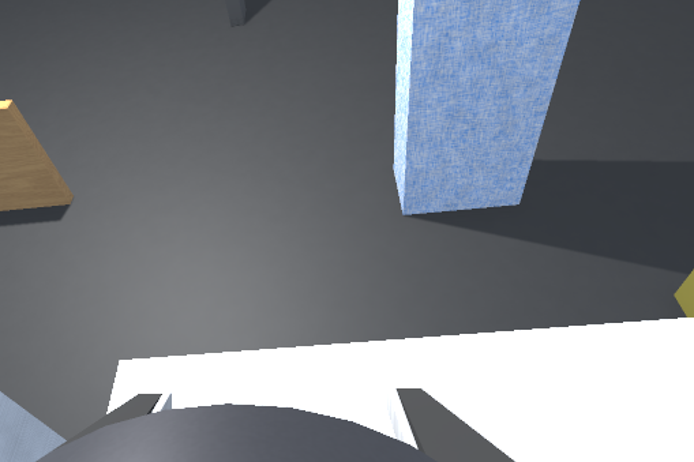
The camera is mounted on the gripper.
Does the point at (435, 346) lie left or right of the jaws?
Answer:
The lateral correction needed for the point at (435, 346) is to the right.
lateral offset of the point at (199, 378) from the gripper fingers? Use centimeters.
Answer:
Lining my fingers up with the point at (199, 378) takes a sideways move of 11.1cm to the left.
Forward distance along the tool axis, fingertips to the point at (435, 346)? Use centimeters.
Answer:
The forward distance from the fingertips along the gripper's axis to the point at (435, 346) is 38.3cm.
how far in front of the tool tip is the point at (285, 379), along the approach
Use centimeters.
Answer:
Only counting the approach direction, the point at (285, 379) is forward of the fingertip plane by 37.1cm.
